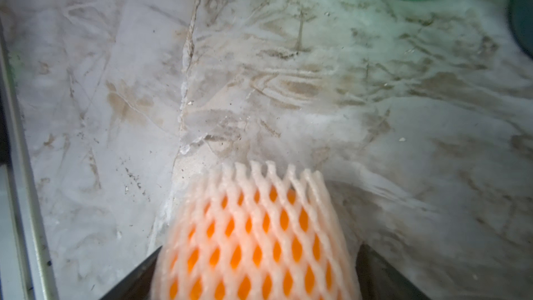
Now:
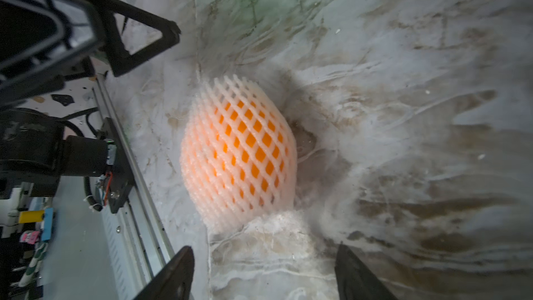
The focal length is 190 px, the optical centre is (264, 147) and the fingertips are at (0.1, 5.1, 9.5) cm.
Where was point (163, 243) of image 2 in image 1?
[43, 288]
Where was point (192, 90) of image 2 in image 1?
[167, 76]
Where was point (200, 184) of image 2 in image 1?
out of view
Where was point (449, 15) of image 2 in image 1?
[518, 206]
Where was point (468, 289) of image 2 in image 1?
out of view
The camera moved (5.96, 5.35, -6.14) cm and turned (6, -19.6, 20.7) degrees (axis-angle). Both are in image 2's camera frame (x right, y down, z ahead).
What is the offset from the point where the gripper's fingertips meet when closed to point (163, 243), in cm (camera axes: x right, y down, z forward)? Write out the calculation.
In image 1: (43, 288)
Lens distortion: small
With the camera's turn undone = (43, 288) rotated by (-6, 19.6, -20.7) degrees = (194, 333)
Disparity in y = 333 - 243 = 90 px
Pixels from centre = 333 - 147 = 186 px
Depth = (focal length · move down - pixels from centre · move ahead) / disparity = (190 · 5.35 - 186 · (-6.14)) / 90 = (1016.5 - (-1142.04)) / 90 = 2158.54 / 90 = 24.0 cm
Right of the camera ≈ -12.8 cm
Down from the camera ≈ 11.3 cm
Offset = (right, down, depth) - fingertips = (-12.8, 11.3, 24.0) - (0.1, 5.1, 9.5) = (-12.9, 6.2, 14.5) cm
Between the fingers? no
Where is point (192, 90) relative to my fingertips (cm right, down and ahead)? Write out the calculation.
In image 1: (167, 76)
Lens distortion: small
With the camera's turn undone = (167, 76) rotated by (-6, 19.6, -20.7) degrees = (227, 127)
Disparity in y = 127 - 90 = 37 px
Pixels from centre = 127 - 147 = -20 px
Depth = (focal length · move down - pixels from centre · move ahead) / disparity = (190 · 5.35 - (-20) · (-6.14)) / 37 = (1016.5 - 122.8) / 37 = 893.7 / 37 = 24.2 cm
Right of the camera ≈ -9.3 cm
Down from the camera ≈ -6.8 cm
Offset = (right, down, depth) - fingertips = (-9.3, -6.8, 24.2) - (0.1, 5.1, 9.5) = (-9.4, -11.9, 14.7) cm
Between the fingers? no
